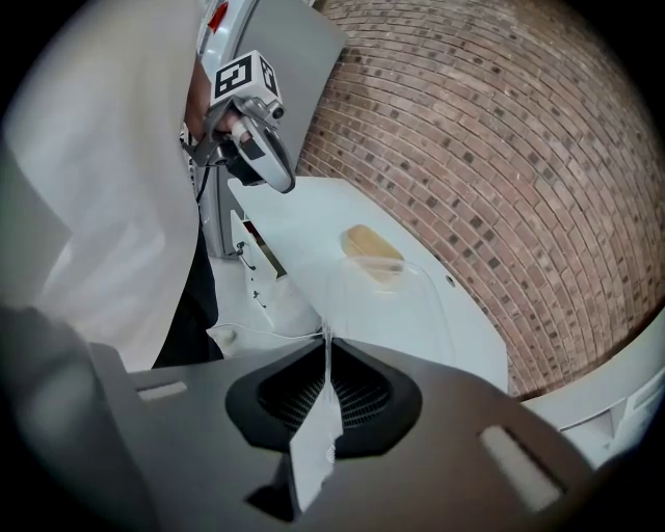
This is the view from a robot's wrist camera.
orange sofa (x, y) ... no orange sofa visible
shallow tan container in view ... yes
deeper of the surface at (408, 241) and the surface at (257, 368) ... surface at (408, 241)
